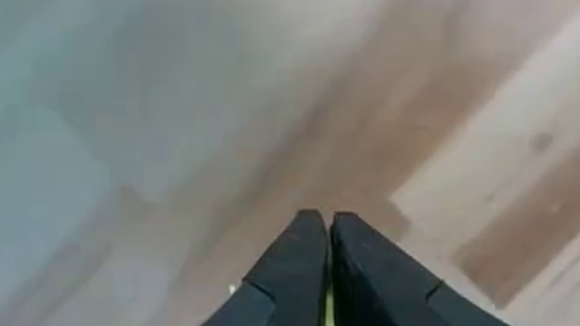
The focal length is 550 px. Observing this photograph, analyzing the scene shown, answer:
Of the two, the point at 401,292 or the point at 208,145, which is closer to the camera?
the point at 401,292

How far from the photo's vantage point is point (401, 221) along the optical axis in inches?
6.09

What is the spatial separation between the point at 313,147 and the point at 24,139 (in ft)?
0.270

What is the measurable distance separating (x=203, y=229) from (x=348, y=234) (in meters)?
0.072

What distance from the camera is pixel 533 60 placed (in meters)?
0.150

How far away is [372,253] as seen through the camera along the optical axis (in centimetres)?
8.6

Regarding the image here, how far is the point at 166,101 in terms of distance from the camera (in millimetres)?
154

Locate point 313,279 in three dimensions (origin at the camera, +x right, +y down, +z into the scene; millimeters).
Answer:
(3, 16, 76)

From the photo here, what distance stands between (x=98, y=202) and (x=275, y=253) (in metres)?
0.089

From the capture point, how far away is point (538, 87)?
0.151 metres

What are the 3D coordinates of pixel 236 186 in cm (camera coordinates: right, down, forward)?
(-1.5, 0.7, 15.5)

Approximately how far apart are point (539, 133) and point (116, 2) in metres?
0.122

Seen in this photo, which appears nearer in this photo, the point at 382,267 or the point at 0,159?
the point at 382,267

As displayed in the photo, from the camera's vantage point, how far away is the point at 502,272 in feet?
0.509

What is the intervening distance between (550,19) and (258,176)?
0.090 metres

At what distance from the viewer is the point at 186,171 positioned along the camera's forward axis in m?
0.155

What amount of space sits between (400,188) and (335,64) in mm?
39

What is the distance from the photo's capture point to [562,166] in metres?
0.152

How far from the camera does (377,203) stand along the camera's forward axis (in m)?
0.155

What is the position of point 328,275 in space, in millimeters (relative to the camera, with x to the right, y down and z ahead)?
(6, 18, 89)

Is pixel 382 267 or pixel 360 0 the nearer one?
pixel 382 267
